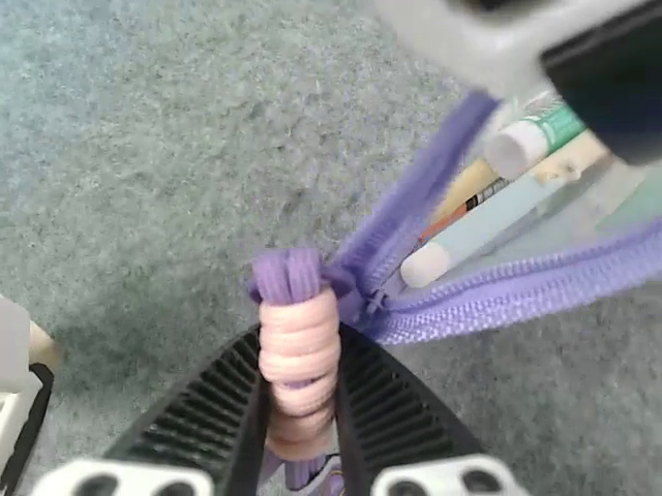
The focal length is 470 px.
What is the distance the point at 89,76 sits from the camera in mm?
327

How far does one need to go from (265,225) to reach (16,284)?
0.457ft

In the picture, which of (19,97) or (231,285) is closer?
(231,285)

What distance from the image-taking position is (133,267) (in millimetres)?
265

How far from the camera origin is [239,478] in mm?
82

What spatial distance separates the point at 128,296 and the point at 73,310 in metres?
0.029

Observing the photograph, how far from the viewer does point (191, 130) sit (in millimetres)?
311

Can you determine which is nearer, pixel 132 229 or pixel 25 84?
pixel 132 229

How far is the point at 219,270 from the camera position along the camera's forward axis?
26.7cm

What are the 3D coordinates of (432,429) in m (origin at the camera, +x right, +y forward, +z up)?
(0.017, 0.087, -0.034)

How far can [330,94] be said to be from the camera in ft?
1.091

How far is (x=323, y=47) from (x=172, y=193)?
6.40 inches

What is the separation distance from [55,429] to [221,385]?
0.181 metres

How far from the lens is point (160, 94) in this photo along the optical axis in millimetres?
323

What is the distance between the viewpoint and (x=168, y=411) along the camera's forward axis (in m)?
0.089

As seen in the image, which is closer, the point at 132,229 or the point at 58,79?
the point at 132,229

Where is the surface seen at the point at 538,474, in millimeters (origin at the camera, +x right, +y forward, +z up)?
(98, 233, -113)
